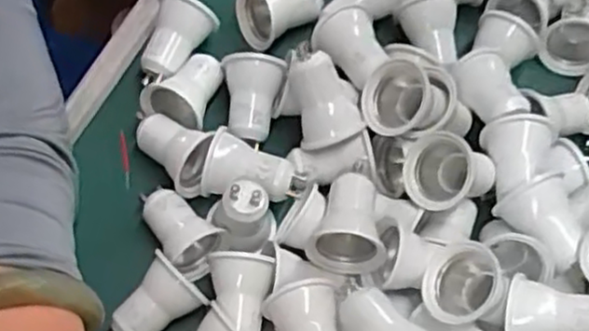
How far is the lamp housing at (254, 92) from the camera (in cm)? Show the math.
Endpoints: (253, 51), (253, 144)
True size ~ 4.6 cm
Apparent size = 144 - 51 = 93 px
Focal length ~ 710 px
Distance from the camera = focal length * true size / apparent size = 710 * 4.6 / 93 = 35.1 cm
